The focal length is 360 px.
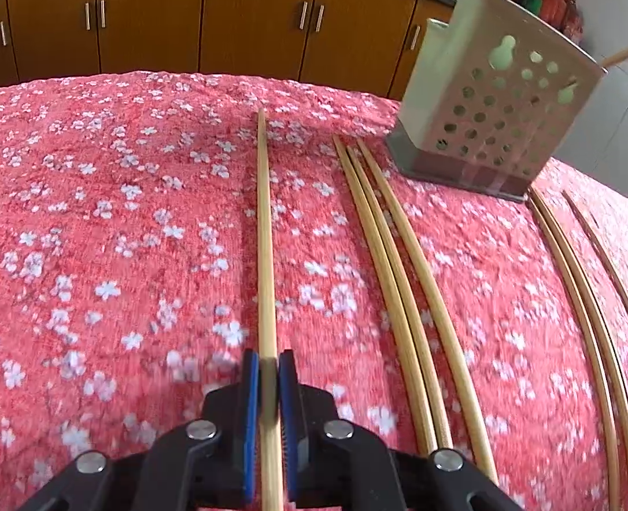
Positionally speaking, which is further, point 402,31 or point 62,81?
point 402,31

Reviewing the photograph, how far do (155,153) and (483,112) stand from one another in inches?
8.16

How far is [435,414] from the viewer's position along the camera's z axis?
123 mm

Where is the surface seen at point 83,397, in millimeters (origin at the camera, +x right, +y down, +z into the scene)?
(-79, 49, 97)

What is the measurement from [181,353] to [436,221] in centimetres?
16.3

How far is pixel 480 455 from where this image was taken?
11.5 cm

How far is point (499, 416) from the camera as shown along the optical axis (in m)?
0.13

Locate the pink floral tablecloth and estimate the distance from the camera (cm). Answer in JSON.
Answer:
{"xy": [36, 244], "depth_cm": 13.1}

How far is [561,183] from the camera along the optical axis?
1.116ft

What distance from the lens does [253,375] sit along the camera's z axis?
0.333 ft

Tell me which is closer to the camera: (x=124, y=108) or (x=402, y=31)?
(x=124, y=108)

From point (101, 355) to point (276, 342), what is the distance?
66 millimetres

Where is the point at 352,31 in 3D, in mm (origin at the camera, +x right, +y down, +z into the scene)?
(163, -804, 1096)

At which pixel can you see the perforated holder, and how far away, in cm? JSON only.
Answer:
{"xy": [493, 100], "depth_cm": 19.2}

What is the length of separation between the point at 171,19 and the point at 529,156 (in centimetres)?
118.8

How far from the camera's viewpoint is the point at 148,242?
0.15 m

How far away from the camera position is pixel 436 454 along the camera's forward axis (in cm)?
6.8

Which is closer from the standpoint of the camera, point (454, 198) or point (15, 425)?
point (15, 425)

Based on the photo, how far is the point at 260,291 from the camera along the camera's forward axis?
5.64 inches
